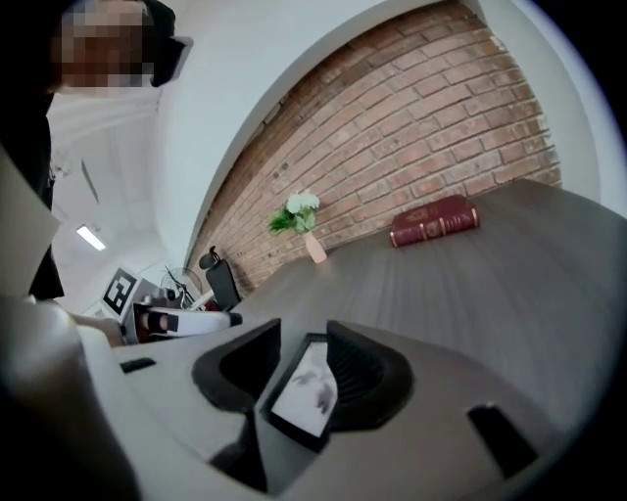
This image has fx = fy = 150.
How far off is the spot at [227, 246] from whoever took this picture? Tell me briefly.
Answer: I'd estimate 130.3 centimetres.
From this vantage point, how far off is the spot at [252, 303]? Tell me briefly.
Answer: Depth: 59.3 centimetres.
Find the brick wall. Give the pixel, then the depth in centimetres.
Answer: [420, 148], 35.3 centimetres
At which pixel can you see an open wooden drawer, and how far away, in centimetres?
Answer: I'd need a view that shows the open wooden drawer, and this one doesn't.
